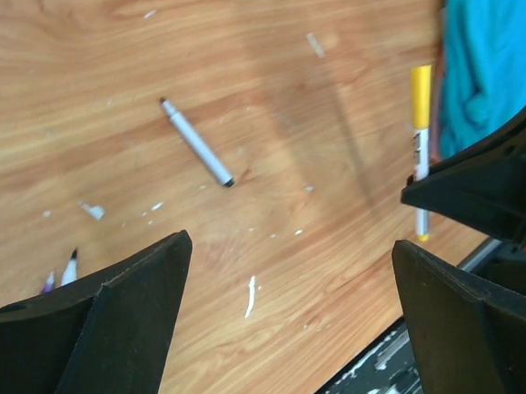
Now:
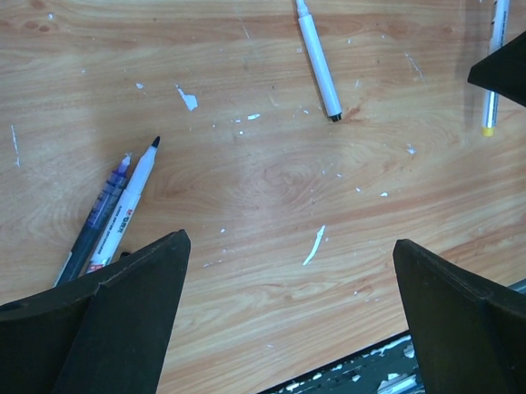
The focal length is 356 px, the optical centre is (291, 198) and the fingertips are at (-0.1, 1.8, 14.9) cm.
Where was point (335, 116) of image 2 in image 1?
[228, 183]
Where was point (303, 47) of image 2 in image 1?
[182, 138]
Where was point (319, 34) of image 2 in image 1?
[192, 123]
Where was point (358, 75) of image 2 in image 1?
[238, 144]
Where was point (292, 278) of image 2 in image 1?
[240, 332]
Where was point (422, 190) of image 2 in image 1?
[333, 216]
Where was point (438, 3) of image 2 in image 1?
[286, 68]
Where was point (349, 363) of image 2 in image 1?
out of view
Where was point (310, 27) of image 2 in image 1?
[182, 121]
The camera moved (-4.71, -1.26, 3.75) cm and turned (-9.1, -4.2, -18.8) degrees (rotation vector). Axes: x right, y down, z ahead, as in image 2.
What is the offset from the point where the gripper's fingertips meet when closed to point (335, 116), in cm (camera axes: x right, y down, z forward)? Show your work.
In image 1: (228, 183)
Lens distortion: small
Corrected for the turn = (228, 183) rotated by (9.1, 4.2, 18.8) degrees = (271, 111)
Disparity in x = 271 - 335 = -64 px
Pixels from centre = 271 - 291 = -20 px
Depth = (focal length · move right - pixels from centre · move ahead) / disparity = (356 · (-4.71) - (-20) · 3.75) / (-64) = (-1676.76 - (-75)) / (-64) = -1601.76 / (-64) = 25.0 cm
Right of the camera = (x - centre x) · depth / focal length = (335 - 291) · 25.0 / 356 = 3.1 cm
Down from the camera = (y - centre y) · depth / focal length = (116 - 198) · 25.0 / 356 = -5.8 cm
Offset = (right, down, depth) - fingertips = (3.1, -5.8, 25.0) - (-0.1, 1.8, 14.9) = (3.2, -7.6, 10.1) cm
Would closing now pinch that exact spot? no
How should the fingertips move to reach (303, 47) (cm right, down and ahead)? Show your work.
In image 1: (182, 138)
Lens distortion: small
Corrected for the turn = (182, 138) rotated by (9.1, 4.2, 18.8) degrees = (240, 51)
Disparity in x = 240 - 303 = -63 px
Pixels from centre = 240 - 291 = -51 px
Depth = (focal length · move right - pixels from centre · move ahead) / disparity = (356 · (-4.71) - (-51) · 3.75) / (-63) = (-1676.76 - (-191.25)) / (-63) = -1485.51 / (-63) = 23.6 cm
Right of the camera = (x - centre x) · depth / focal length = (303 - 291) · 23.6 / 356 = 0.8 cm
Down from the camera = (y - centre y) · depth / focal length = (47 - 198) · 23.6 / 356 = -10.0 cm
Offset = (right, down, depth) - fingertips = (0.8, -10.0, 23.6) - (-0.1, 1.8, 14.9) = (0.9, -11.8, 8.7) cm
Would closing now pinch that exact spot? no
